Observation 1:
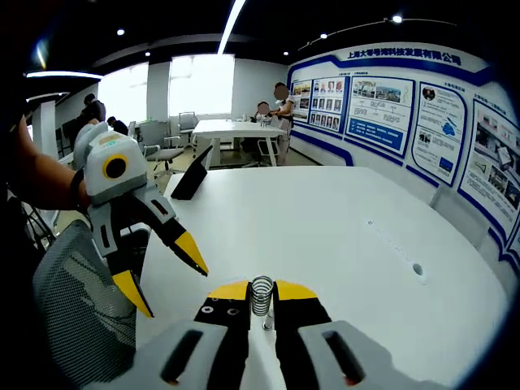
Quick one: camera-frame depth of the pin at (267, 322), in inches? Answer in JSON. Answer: {"answer_in": 7.2}
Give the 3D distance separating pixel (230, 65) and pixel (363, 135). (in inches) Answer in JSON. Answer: {"answer_in": 145.2}
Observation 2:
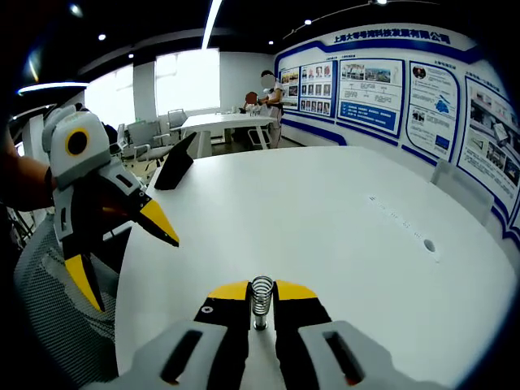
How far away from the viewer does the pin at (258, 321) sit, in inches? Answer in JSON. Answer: {"answer_in": 5.7}
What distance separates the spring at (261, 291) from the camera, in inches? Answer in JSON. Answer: {"answer_in": 4.4}
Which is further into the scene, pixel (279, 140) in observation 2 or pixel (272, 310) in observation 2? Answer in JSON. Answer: {"answer": "pixel (279, 140) in observation 2"}
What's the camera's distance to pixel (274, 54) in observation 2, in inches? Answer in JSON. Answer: {"answer_in": 138.0}
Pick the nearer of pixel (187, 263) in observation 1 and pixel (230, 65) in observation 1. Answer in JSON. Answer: {"answer": "pixel (187, 263) in observation 1"}
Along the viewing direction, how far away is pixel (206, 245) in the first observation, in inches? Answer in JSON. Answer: {"answer_in": 13.3}
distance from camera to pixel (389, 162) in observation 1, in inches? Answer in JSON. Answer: {"answer_in": 71.0}
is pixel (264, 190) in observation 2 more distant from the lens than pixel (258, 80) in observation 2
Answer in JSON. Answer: {"answer": false}
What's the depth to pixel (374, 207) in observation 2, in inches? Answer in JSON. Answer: {"answer_in": 14.6}
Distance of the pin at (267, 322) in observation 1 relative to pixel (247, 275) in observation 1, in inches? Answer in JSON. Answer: {"answer_in": 4.3}
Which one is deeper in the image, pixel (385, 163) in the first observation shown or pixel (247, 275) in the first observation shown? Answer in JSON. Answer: {"answer": "pixel (385, 163) in the first observation shown"}
